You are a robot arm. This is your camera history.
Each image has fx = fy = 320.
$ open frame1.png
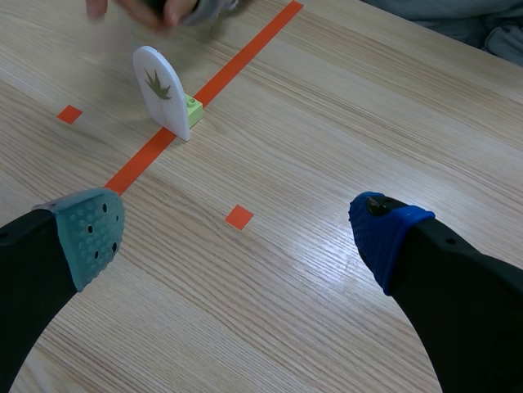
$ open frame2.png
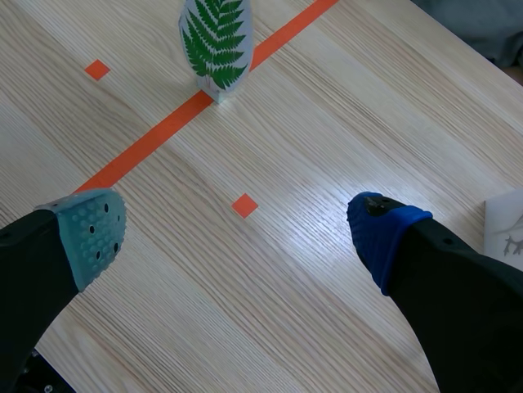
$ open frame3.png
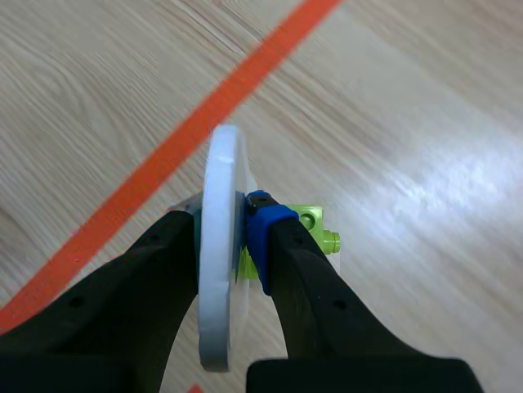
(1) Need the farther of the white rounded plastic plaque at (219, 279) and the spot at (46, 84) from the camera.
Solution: The spot at (46, 84) is more distant.
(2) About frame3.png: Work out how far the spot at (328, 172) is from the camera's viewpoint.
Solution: It's 19.8 cm away.
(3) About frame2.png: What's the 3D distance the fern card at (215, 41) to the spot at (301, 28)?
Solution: Somewhere around 17.0 cm.
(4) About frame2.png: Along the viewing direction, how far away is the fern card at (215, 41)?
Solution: The fern card at (215, 41) sits about 28.7 cm away.
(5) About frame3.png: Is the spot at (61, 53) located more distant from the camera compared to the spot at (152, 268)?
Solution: yes
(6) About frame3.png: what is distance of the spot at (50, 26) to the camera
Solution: Looks like 23.3 cm.
